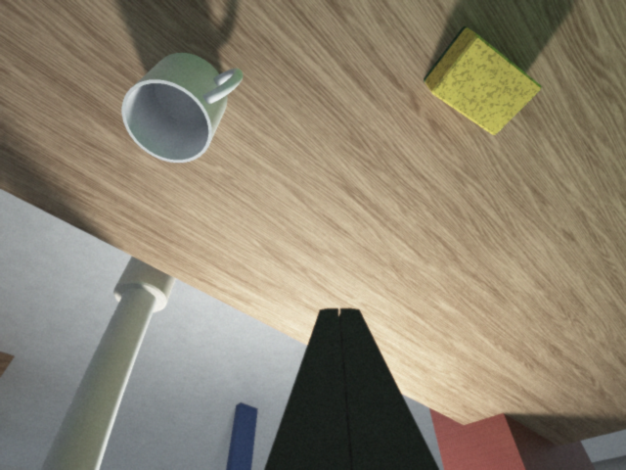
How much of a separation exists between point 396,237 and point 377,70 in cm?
25.8

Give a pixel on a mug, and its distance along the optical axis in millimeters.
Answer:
[174, 112], 416 millimeters

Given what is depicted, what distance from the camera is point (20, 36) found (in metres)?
0.366

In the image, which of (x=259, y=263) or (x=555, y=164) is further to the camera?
(x=259, y=263)

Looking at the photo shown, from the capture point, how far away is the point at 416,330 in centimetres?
73.0

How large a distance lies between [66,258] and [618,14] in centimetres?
176.5

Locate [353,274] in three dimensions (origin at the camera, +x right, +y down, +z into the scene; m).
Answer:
(0.071, 0.069, 0.614)

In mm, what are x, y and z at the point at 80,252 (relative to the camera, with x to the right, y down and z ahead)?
(-949, 70, 1436)

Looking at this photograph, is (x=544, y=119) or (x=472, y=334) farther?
(x=472, y=334)

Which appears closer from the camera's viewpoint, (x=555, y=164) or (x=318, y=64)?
(x=318, y=64)

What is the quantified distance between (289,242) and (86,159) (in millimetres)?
299

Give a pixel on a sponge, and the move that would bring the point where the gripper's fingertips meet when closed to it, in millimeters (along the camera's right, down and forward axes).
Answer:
[480,81], offset (161, -186, 224)

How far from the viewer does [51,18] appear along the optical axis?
355 millimetres

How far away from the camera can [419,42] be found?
372 mm

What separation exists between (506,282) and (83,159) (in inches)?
27.32

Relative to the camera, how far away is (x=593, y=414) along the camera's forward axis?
3.356 feet

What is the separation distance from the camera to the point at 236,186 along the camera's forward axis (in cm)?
49.1

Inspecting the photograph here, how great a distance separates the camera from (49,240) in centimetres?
139.2

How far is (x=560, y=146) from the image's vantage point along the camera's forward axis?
0.452m
